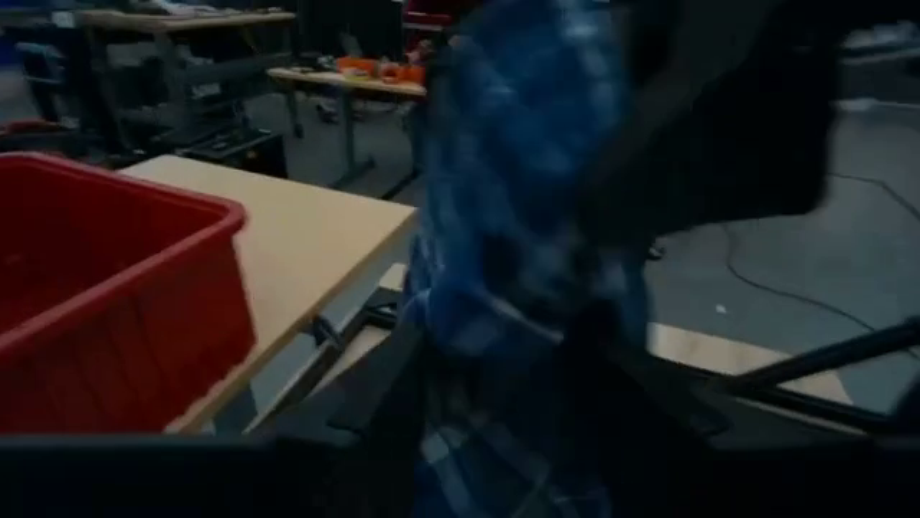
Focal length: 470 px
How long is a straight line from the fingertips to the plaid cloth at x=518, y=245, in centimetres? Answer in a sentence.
From the fingertips, the distance to the plaid cloth at x=518, y=245 comes to 2.8 cm.
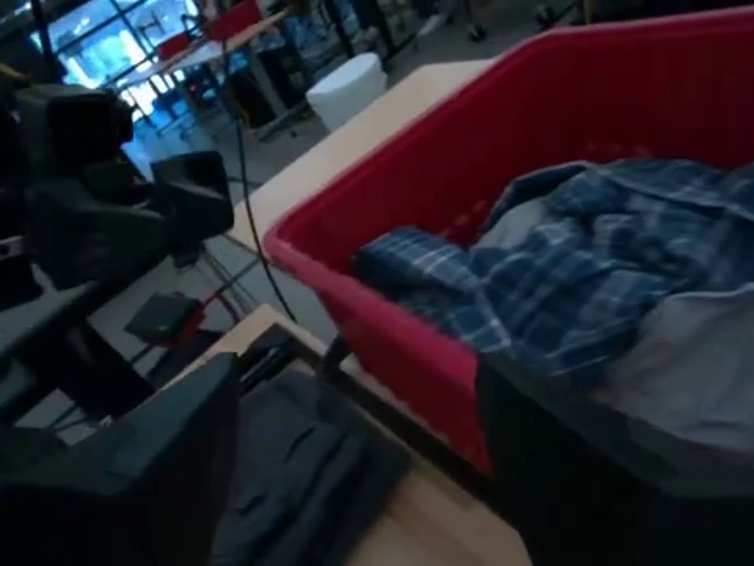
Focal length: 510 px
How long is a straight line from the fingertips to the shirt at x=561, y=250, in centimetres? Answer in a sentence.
From the fingertips, the distance to the shirt at x=561, y=250 comes to 37.2 cm.
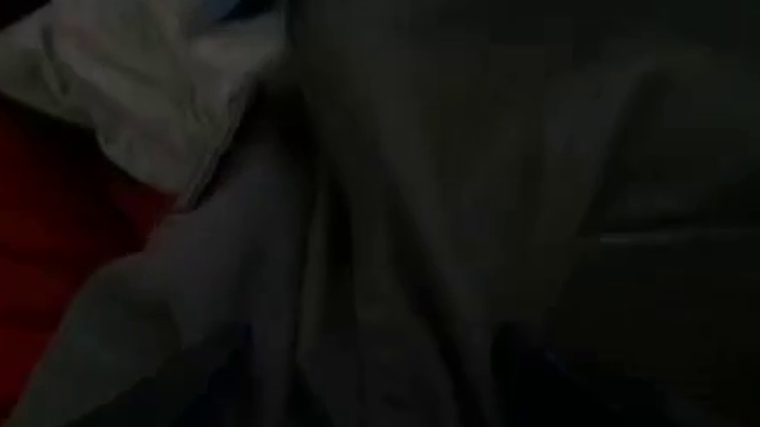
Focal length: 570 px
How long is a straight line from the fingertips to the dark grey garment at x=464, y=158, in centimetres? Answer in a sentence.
From the fingertips, the distance to the dark grey garment at x=464, y=158 comes to 4.5 cm.
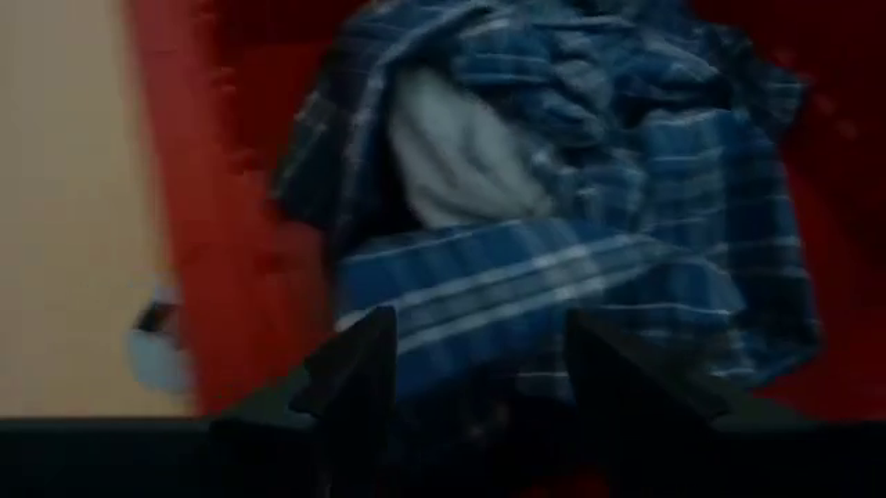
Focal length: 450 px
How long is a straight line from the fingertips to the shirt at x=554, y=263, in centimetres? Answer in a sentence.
From the fingertips, the distance to the shirt at x=554, y=263 comes to 9.6 cm.
